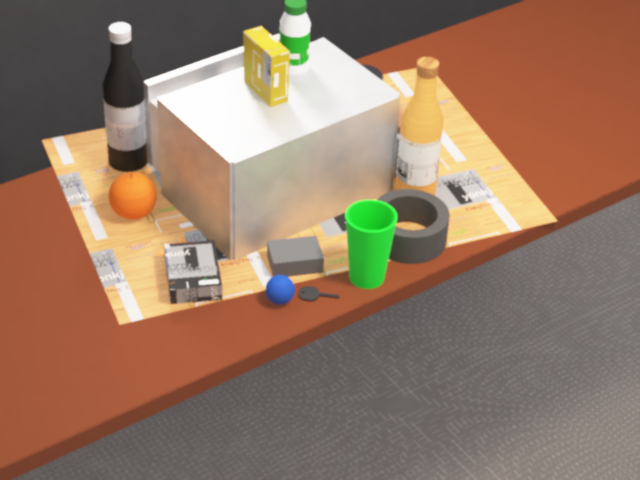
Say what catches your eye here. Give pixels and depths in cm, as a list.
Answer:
- bottle (421, 132): 198.0 cm
- ball (280, 289): 186.6 cm

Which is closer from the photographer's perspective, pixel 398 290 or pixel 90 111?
pixel 398 290

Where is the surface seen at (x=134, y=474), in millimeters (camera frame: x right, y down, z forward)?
(-373, 472, 2837)

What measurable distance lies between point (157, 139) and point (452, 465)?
1.149 meters

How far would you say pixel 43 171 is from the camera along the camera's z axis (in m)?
2.101

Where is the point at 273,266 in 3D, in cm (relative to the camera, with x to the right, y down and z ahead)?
(-6.3, 3.6, 192.0)

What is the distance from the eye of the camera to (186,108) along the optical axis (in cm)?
194.4

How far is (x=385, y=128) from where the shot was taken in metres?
2.004

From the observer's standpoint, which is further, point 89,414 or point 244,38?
point 244,38

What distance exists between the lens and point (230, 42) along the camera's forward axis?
256.2 cm

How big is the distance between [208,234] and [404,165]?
0.981ft

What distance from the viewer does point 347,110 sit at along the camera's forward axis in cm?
195.4

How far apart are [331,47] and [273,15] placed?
53.4cm

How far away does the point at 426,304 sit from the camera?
3.262 metres

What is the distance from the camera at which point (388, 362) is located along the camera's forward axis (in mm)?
3110

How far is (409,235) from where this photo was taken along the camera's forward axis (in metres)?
1.939

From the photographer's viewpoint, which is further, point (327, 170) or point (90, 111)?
point (90, 111)

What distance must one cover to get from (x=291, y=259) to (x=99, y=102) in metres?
0.691
